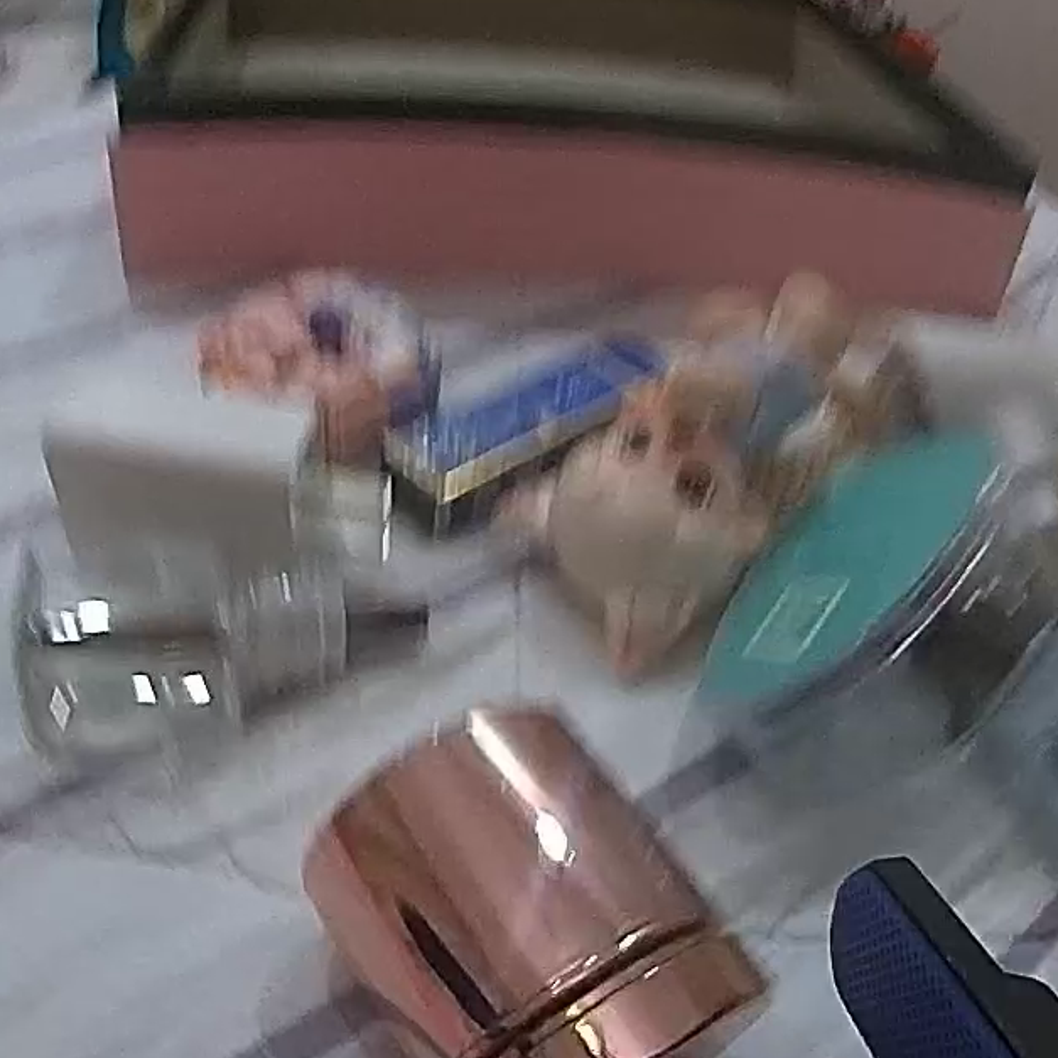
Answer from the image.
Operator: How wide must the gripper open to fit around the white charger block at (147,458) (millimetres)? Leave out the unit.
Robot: 31
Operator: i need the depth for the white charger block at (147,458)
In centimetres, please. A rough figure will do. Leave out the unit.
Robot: 18
